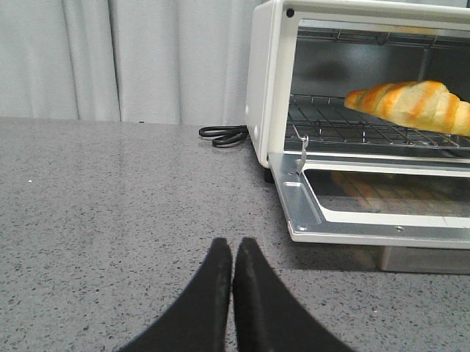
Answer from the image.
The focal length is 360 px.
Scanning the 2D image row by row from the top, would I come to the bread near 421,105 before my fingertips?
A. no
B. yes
B

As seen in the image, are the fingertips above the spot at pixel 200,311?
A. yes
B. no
A

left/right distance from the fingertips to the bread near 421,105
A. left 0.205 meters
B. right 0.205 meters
B

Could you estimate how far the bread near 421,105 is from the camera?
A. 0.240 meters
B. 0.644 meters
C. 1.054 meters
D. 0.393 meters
D

